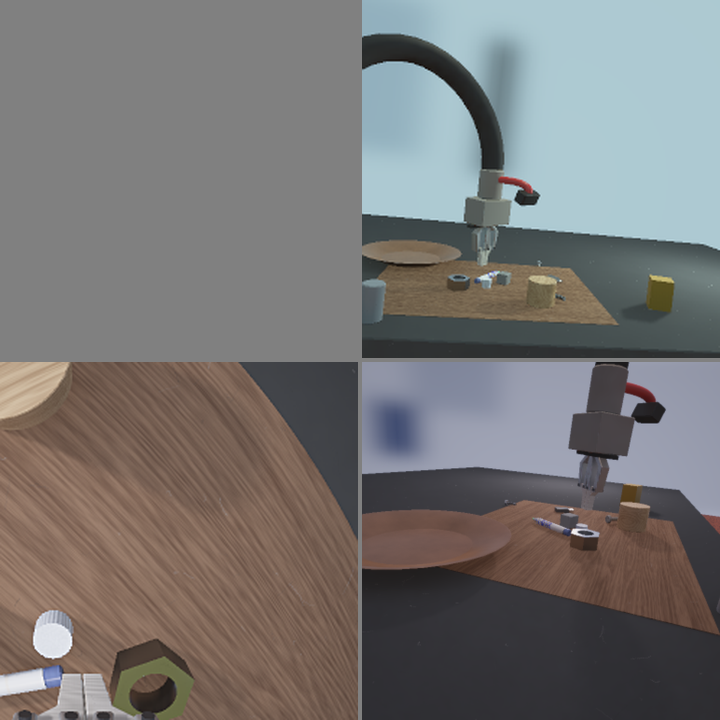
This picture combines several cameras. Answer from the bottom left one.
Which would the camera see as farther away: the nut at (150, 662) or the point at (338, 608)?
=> point at (338, 608)
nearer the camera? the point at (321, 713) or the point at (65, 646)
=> point at (65, 646)
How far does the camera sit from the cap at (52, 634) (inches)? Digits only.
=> 6.6
